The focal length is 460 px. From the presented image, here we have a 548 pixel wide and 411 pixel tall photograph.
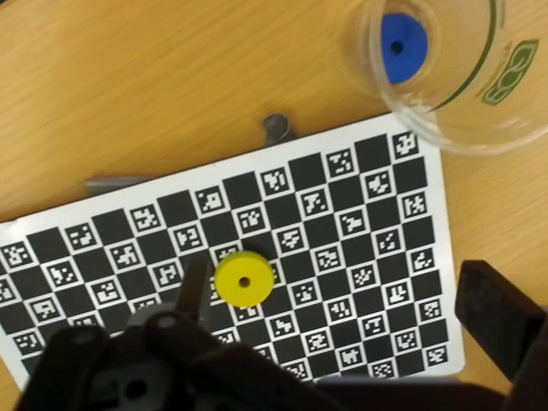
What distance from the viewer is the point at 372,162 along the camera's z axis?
0.282 meters

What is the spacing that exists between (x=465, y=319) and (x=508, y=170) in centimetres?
18.1

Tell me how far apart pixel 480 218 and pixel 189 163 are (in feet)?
0.634

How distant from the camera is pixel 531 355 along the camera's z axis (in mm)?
98

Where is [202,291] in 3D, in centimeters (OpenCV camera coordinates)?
(-2.1, 2.5, 13.2)

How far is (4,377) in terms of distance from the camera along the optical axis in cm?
30.6

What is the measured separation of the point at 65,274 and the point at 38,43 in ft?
0.439

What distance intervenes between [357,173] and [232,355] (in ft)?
0.673

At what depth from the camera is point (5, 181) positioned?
26.7 cm

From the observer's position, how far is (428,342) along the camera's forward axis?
0.333 m

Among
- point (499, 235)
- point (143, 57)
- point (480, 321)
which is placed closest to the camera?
point (480, 321)

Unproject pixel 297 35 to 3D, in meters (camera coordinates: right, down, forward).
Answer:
(0.013, -0.096, 0.263)

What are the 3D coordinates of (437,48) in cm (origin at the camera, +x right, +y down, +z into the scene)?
(9.4, -9.0, 27.4)

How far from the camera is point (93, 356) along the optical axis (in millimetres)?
97

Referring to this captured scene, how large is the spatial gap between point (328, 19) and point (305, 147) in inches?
2.83

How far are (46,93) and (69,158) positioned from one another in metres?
0.038

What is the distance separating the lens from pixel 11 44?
0.808 ft

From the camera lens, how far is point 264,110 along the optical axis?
10.74 inches

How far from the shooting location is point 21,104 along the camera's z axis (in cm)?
25.5

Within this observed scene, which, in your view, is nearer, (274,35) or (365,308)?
(274,35)

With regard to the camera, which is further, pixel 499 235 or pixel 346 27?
pixel 499 235

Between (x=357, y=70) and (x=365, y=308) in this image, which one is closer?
(x=357, y=70)

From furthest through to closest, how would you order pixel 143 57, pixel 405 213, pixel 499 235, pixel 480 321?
pixel 499 235 → pixel 405 213 → pixel 143 57 → pixel 480 321
